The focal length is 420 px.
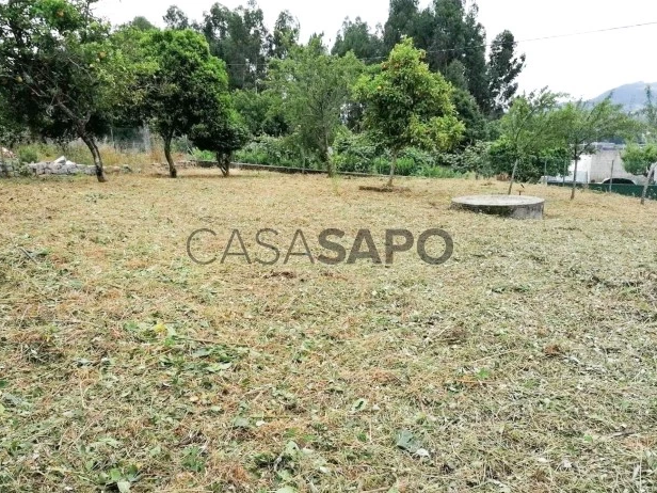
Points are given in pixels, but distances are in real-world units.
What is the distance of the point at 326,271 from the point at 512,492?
8.12ft

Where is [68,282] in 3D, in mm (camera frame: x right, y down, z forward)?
(-1930, 265, 3048)

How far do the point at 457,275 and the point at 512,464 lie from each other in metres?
2.29

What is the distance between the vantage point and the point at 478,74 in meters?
26.8

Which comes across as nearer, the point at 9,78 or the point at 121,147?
the point at 9,78

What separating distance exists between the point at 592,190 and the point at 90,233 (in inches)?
551

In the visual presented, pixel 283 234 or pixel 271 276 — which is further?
pixel 283 234

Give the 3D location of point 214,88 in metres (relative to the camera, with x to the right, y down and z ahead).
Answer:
(-2.97, -4.13, 10.78)

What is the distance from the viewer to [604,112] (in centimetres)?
879

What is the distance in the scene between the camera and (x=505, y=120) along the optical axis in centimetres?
950

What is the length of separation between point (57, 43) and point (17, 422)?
7714mm

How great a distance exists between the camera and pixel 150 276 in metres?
3.34

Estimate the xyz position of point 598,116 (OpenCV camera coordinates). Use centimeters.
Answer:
(563, -270, 879)

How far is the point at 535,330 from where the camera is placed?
9.02 feet

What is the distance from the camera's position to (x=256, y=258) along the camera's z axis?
13.4ft

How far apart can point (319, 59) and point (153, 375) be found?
10.0 meters

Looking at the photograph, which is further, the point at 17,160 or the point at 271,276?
the point at 17,160

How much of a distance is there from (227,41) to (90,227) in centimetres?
2627

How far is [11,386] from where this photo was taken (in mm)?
1952

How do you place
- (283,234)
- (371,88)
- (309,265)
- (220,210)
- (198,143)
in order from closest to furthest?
1. (309,265)
2. (283,234)
3. (220,210)
4. (371,88)
5. (198,143)

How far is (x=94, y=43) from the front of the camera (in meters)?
7.18

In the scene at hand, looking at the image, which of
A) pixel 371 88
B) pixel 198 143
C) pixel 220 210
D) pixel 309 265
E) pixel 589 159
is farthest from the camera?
pixel 589 159

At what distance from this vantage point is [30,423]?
1732mm
